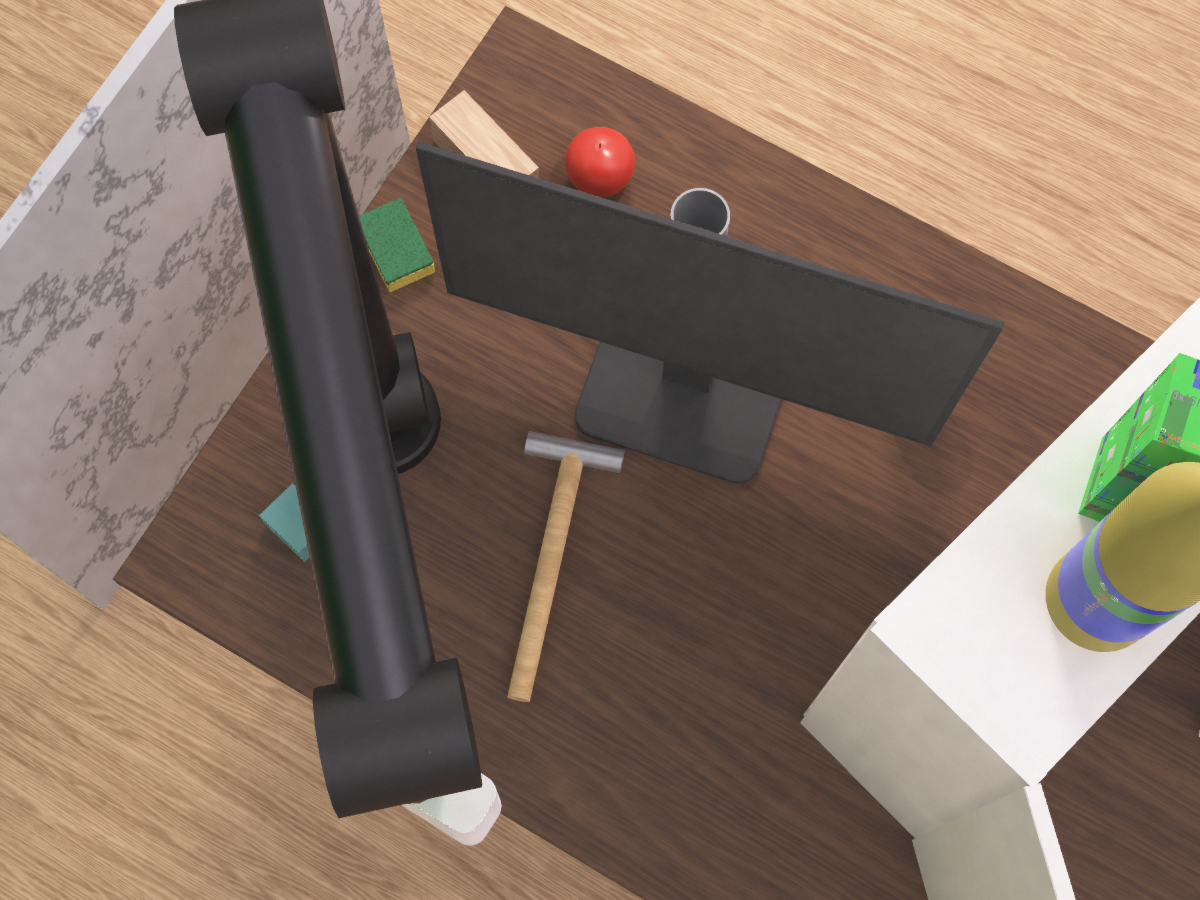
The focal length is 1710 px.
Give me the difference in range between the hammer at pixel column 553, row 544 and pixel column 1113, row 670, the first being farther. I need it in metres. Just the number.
0.52
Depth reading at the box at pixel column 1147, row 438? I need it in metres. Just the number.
1.23
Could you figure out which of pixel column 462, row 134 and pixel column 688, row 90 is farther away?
pixel column 688, row 90
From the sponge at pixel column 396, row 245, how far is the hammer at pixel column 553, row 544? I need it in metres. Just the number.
0.40
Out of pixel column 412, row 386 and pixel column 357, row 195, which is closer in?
pixel column 412, row 386
